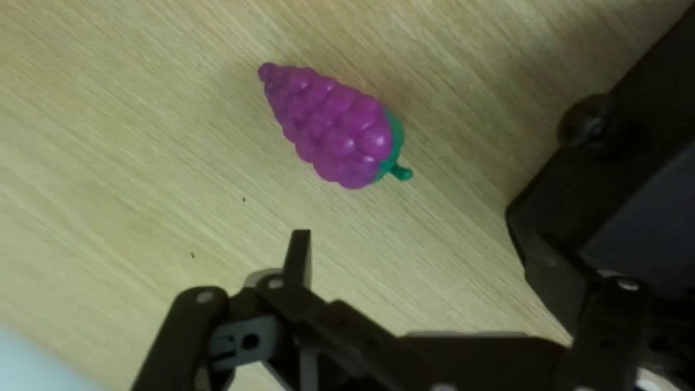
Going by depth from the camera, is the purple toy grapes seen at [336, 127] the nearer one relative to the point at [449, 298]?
yes
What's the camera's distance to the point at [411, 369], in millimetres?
about 74 millimetres
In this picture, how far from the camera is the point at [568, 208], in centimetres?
about 16.7 centimetres
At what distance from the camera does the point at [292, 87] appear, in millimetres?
about 172 millimetres
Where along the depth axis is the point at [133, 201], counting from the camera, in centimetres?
about 26.0 centimetres
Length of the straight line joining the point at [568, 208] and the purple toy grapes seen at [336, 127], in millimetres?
about 103 millimetres
